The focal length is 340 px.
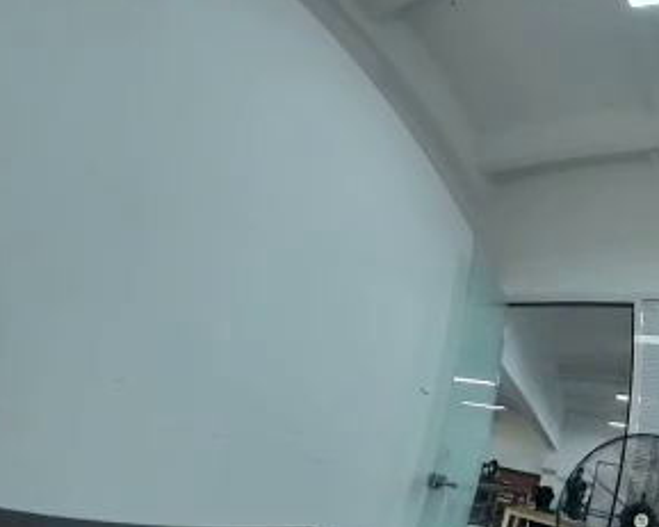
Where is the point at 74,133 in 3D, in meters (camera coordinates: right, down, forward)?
(-0.556, -0.329, 0.690)

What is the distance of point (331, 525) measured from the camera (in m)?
1.05

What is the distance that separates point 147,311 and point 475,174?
3130 mm

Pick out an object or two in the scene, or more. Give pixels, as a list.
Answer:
- standing fan (641, 509)

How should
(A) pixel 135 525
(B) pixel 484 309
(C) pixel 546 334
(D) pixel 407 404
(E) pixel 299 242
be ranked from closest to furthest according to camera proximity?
1. (A) pixel 135 525
2. (E) pixel 299 242
3. (D) pixel 407 404
4. (B) pixel 484 309
5. (C) pixel 546 334

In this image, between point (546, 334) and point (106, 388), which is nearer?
point (106, 388)

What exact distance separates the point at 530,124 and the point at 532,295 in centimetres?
152.8

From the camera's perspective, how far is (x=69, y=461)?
1.751ft

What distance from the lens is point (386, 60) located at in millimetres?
2246

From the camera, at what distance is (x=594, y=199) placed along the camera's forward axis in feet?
8.97

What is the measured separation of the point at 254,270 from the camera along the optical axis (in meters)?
1.00

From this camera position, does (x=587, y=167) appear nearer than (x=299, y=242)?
No

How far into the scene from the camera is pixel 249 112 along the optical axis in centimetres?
107.9

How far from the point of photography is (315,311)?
1.16 metres

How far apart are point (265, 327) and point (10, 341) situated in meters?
0.65

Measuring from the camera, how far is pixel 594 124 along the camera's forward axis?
264.8 cm

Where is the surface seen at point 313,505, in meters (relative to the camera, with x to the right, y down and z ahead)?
(-0.049, 0.833, 1.000)

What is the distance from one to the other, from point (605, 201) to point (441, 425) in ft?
8.02
